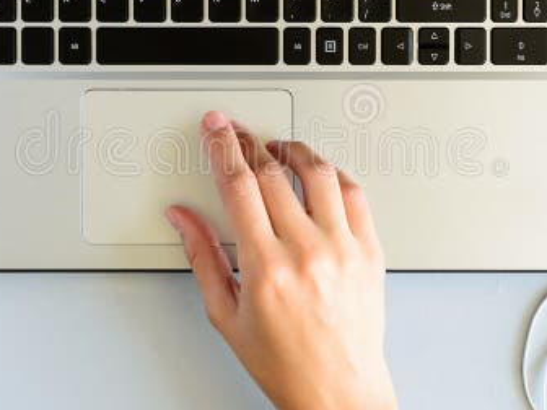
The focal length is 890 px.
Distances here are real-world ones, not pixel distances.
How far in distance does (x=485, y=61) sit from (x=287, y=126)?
15cm

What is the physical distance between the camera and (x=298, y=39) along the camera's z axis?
2.13 feet

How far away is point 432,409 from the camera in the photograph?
28.6 inches

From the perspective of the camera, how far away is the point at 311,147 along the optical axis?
0.66 m

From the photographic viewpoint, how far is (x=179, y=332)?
28.2 inches

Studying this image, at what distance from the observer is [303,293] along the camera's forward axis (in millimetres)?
644

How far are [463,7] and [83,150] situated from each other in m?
0.30

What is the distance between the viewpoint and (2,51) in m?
0.65

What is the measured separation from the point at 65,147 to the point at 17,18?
0.10m

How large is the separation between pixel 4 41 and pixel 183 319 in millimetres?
257

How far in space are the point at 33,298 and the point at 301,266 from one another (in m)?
0.23

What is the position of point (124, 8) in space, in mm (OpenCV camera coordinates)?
(-110, -145, 645)

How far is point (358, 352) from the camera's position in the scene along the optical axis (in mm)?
661

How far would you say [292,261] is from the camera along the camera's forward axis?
0.65m

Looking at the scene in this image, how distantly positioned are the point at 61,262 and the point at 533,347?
379 millimetres

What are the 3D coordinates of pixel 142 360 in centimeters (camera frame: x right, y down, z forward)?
(-10, 12, 72)

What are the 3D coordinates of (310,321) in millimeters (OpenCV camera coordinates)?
(26, 83, 647)

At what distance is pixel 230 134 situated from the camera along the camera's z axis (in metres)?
0.65
